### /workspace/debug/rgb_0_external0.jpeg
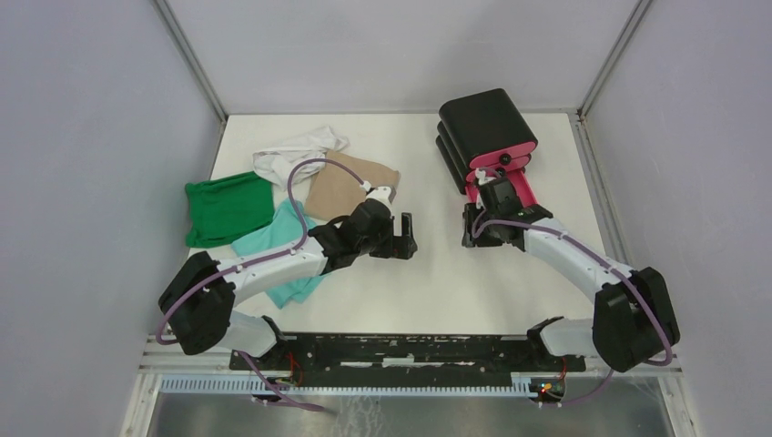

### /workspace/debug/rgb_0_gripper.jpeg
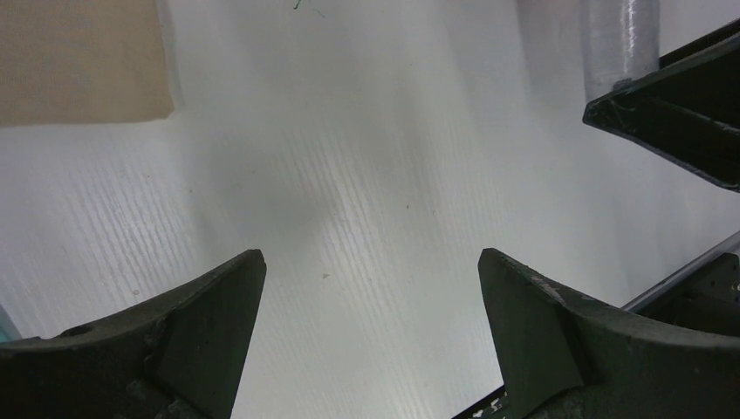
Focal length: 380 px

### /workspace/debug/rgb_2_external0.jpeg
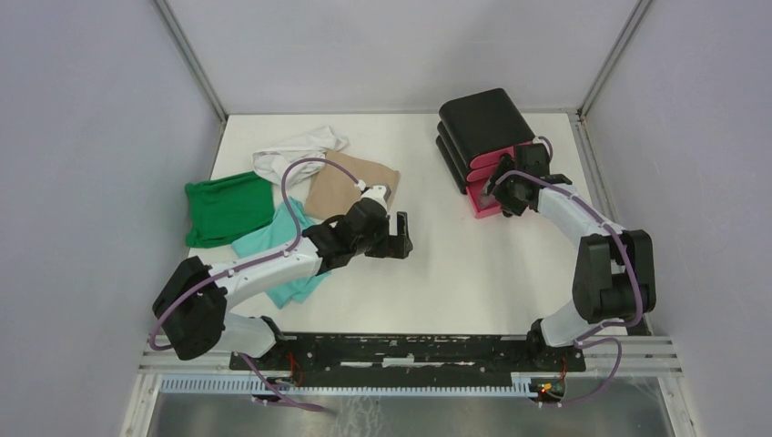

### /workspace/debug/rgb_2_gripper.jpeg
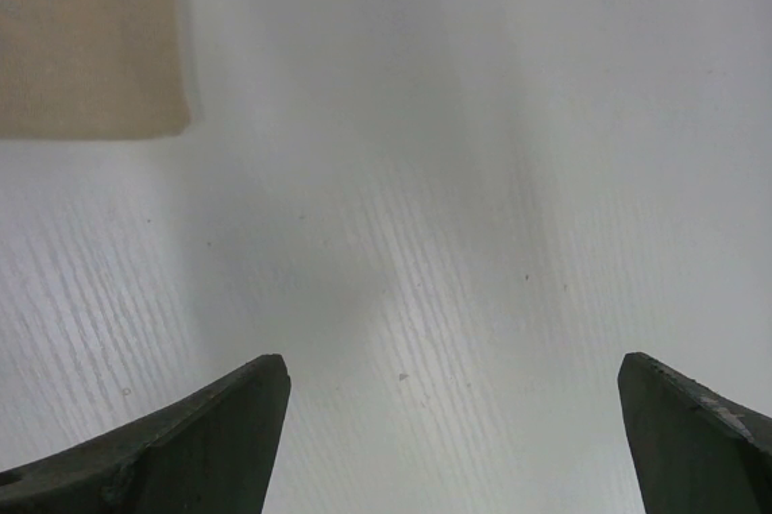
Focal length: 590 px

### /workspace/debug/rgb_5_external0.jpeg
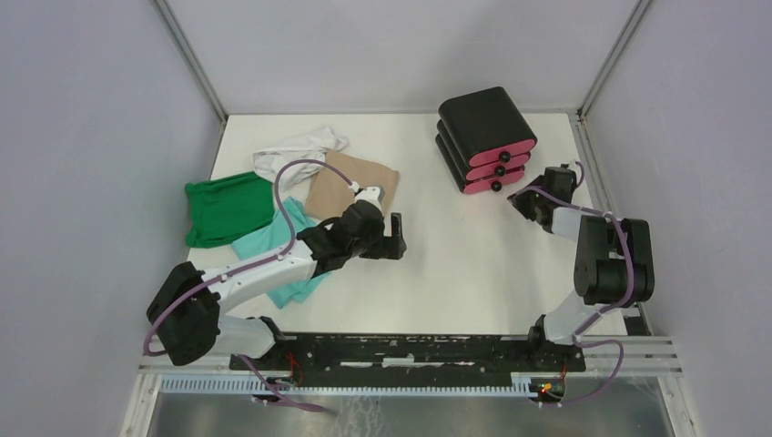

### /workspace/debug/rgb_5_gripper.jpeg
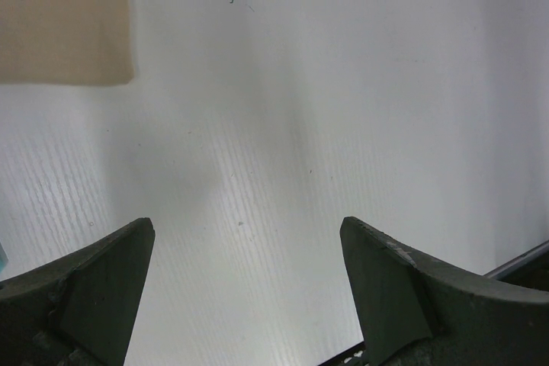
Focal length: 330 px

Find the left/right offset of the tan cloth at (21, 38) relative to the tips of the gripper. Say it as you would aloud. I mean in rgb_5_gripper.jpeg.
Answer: left twelve centimetres
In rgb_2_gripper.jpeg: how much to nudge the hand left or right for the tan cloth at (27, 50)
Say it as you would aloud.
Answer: left twelve centimetres
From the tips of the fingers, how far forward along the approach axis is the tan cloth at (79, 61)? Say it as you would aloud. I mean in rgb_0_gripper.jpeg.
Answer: seven centimetres
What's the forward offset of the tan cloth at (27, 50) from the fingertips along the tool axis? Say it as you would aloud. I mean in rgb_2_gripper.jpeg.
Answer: eight centimetres
